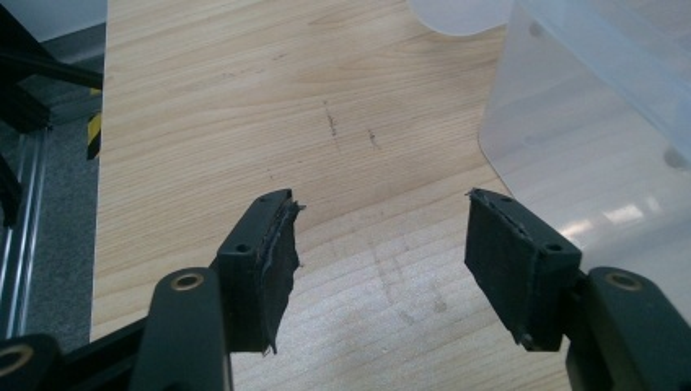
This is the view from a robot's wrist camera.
Prompt: How far is the spot at pixel <668, 166> from where the picture was taken (inches)?
Response: about 3.8 in

Prompt: Measure how far the spot at pixel <535, 18> and the spot at pixel <492, 175> are from each other. (in inches)
Response: about 3.5 in

Prompt: Let me know the depth of the spot at pixel <67, 80>. (in inches)
Response: about 41.4 in

Prompt: Estimate the distance from the camera to the organiser case at pixel <587, 147>. (in inches)
Response: about 4.8 in

